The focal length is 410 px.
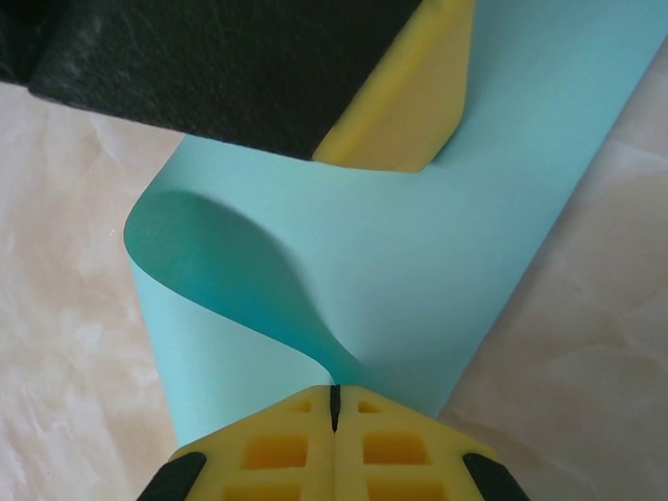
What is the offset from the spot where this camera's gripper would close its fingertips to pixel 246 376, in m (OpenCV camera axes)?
(-0.023, -0.004, 0.013)

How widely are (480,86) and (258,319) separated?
0.076 m

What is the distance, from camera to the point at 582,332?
8.3cm

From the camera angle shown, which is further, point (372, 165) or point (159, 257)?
point (159, 257)

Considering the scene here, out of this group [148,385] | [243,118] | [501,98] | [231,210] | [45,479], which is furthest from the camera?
[45,479]

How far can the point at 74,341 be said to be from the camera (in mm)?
146

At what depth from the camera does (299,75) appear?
0.052 meters

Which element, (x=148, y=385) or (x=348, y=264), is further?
(x=148, y=385)

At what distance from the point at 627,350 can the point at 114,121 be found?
0.155 meters

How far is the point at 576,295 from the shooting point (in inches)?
3.29

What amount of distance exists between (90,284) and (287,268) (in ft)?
0.271

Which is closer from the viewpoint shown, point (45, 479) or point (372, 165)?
point (372, 165)

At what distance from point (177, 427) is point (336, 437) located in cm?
7.6

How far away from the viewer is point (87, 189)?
14.1 cm

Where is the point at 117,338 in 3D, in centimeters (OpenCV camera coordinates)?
(-7.3, 2.8, 13.7)

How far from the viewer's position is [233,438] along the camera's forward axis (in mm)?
69

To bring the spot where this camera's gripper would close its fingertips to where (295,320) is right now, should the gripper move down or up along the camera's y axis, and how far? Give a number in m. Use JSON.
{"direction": "up", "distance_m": 0.019}

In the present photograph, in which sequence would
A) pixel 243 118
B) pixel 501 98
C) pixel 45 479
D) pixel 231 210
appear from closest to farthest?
1. pixel 243 118
2. pixel 501 98
3. pixel 231 210
4. pixel 45 479

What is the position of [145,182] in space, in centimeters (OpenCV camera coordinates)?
(-6.0, -2.3, 13.0)

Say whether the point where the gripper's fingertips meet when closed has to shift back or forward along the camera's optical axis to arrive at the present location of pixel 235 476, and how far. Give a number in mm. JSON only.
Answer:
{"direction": "back", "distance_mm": 35}

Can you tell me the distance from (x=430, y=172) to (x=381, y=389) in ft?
0.170

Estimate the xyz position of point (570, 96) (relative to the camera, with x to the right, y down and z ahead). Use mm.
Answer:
(48, -32, 82)

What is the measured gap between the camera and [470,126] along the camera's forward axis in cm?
9.0

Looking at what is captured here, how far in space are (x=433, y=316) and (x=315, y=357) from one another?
31 mm

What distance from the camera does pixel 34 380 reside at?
0.509ft

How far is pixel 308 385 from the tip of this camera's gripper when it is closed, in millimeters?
11

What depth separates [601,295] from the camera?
0.082m
